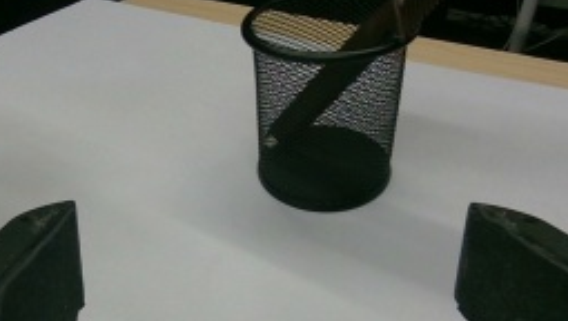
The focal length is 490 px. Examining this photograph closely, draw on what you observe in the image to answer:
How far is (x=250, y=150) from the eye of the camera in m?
0.335

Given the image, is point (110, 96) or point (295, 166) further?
point (110, 96)

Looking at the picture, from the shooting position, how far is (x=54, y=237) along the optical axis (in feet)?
0.251

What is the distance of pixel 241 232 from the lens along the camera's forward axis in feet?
0.894

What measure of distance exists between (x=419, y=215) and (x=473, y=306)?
7.57 inches

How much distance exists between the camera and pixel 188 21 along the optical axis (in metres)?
0.529

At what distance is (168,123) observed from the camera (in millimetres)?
365

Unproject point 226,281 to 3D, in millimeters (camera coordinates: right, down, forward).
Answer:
(-30, 62, 244)

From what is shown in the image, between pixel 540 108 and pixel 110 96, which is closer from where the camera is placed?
pixel 540 108

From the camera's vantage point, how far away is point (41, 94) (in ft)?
1.332

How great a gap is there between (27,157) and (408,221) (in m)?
0.263

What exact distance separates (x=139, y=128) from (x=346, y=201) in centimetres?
17.1

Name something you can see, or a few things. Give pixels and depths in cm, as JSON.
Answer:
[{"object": "cup", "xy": [328, 108], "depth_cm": 24.5}]

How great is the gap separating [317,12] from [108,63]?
0.245m

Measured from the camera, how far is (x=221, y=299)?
235 mm

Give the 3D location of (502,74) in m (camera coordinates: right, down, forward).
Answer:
(0.189, -0.074, 0.455)

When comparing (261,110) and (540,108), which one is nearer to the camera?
(261,110)

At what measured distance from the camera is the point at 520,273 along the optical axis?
8.2 centimetres
